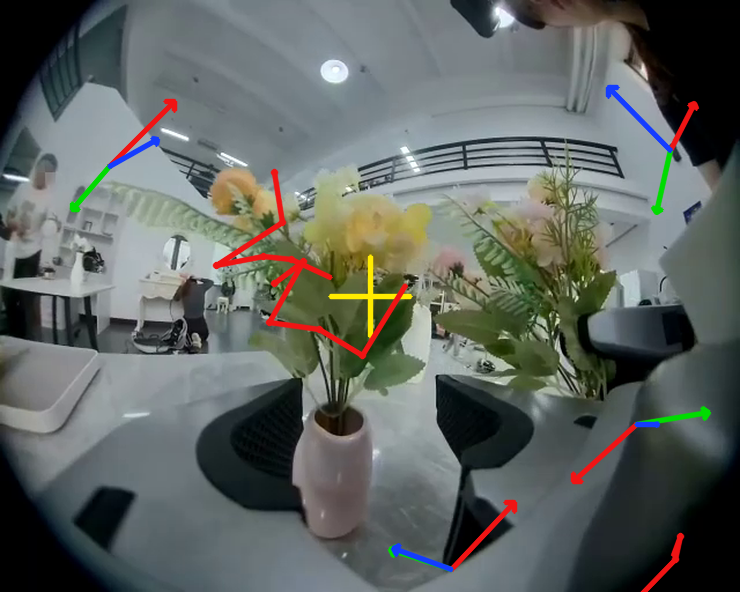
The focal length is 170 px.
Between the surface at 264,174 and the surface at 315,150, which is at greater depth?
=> The surface at 264,174.
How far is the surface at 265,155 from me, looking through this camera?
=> 4.61 m.
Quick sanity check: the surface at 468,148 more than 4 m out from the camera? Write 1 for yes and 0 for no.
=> 0
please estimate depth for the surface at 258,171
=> 5.29 m.
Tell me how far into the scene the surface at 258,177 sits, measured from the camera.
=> 5.59 m.
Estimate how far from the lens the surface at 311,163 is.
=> 5.12 m.
